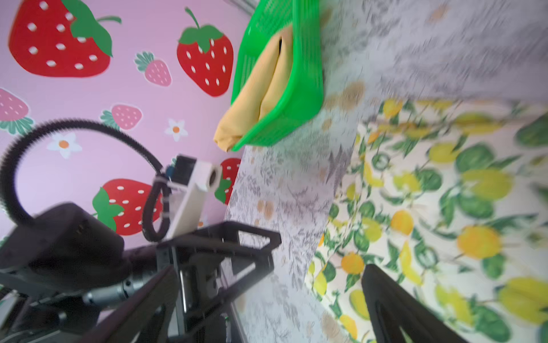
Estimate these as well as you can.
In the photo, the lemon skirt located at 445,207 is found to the right of the gripper.
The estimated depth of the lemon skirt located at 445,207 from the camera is 16.0 centimetres.
